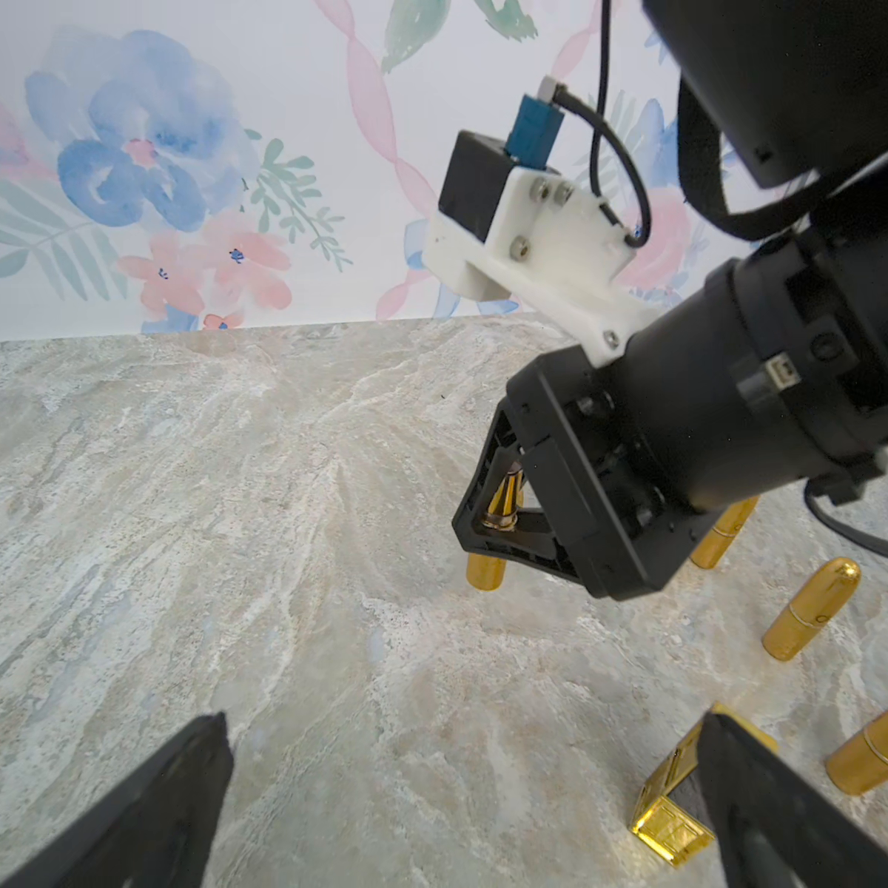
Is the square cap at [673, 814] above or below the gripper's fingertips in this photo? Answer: Below.
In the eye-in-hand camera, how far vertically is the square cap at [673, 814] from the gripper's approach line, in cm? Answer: Down by 12.1 cm.
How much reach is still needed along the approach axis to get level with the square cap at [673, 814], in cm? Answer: 5.2 cm.
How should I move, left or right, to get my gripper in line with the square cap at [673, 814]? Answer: Right.
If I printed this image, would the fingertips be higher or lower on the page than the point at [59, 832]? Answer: Higher.
